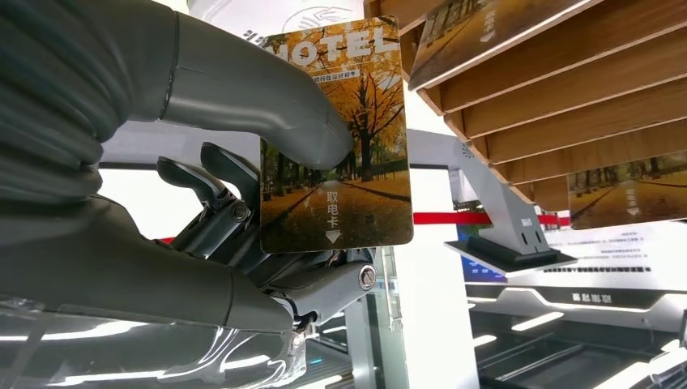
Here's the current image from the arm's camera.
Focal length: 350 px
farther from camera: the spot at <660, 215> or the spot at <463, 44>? the spot at <660, 215>
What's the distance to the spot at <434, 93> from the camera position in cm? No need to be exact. approximately 17cm
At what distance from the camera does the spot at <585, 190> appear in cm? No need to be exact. approximately 18cm
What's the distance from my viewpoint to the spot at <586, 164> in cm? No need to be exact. approximately 19cm
